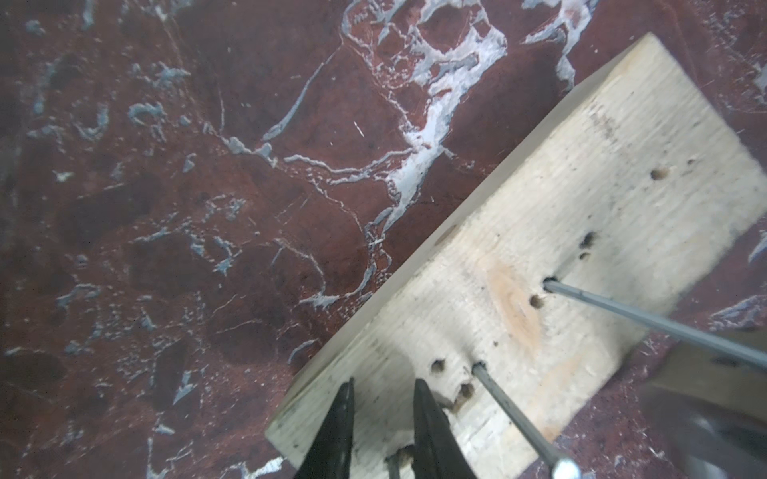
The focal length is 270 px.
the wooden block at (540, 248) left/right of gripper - right
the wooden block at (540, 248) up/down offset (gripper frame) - up: 40 millimeters
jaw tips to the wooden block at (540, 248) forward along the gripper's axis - 26 millimeters
